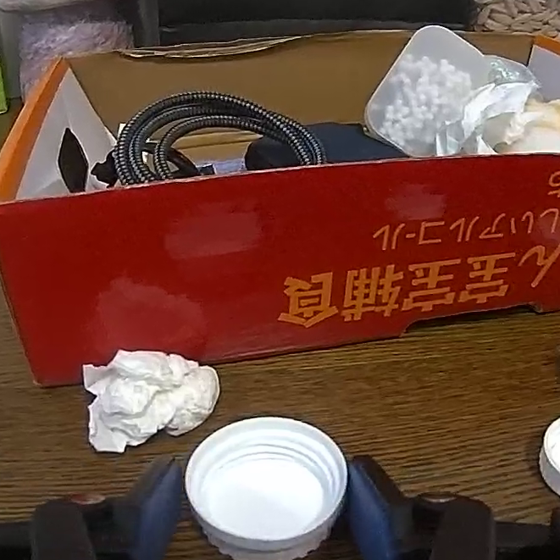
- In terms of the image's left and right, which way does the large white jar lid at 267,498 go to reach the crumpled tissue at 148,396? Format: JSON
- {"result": "left"}
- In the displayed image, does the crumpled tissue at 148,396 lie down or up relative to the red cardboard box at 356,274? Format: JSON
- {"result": "down"}
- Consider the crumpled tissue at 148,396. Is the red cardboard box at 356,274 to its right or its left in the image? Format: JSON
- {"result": "right"}
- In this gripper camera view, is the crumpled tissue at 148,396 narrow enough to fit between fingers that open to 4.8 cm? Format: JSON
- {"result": true}
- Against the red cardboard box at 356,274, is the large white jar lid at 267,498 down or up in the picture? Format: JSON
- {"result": "down"}
